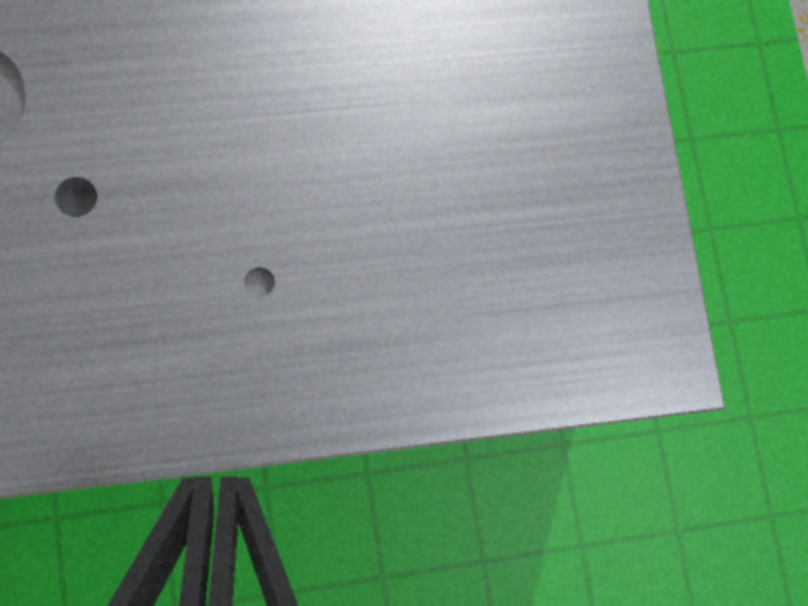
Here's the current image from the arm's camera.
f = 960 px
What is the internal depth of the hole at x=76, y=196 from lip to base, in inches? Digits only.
0.4

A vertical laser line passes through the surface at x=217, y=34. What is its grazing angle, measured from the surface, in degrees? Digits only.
90

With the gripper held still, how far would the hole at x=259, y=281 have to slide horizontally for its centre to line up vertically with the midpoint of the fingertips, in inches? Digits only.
1.3

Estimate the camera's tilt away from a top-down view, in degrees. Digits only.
14

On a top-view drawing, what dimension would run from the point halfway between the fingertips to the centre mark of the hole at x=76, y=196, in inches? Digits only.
2.1

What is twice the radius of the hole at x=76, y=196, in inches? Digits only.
0.3

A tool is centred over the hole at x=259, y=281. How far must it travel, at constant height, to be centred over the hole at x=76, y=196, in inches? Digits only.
1.3

